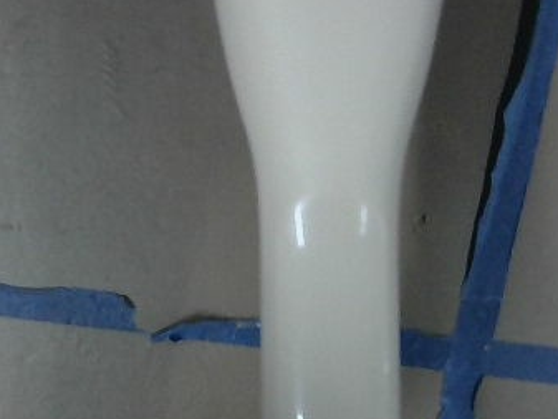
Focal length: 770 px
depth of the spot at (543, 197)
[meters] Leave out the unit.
0.180
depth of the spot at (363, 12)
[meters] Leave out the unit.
0.129
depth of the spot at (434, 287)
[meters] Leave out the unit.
0.186
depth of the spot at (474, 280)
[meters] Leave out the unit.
0.185
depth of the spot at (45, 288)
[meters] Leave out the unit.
0.188
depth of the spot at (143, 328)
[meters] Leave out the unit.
0.191
